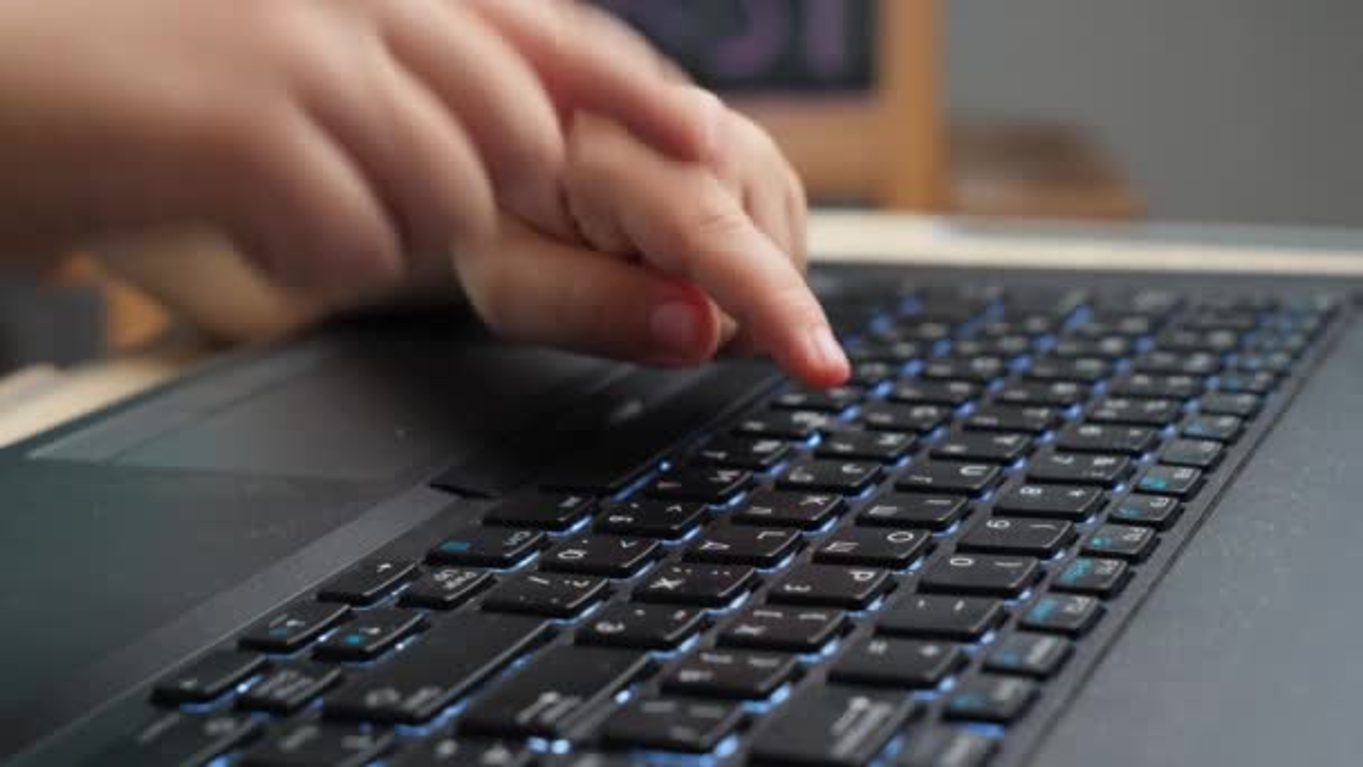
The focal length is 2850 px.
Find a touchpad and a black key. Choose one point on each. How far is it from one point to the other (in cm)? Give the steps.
Touchpad: at (339, 413), depth ≈ 46.7 cm
Black key: at (436, 669), depth ≈ 35.1 cm
Difference in the image plane ≈ 4.0 cm
Depth difference = 46.7 − 35.1 = 11.6 cm
Distance = √(difference in the image plane² + depth difference²) = √(4.0² + 11.6²) = 12.3 cm
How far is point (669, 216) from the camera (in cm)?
45.3
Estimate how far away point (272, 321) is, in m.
0.547
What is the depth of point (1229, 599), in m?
0.366
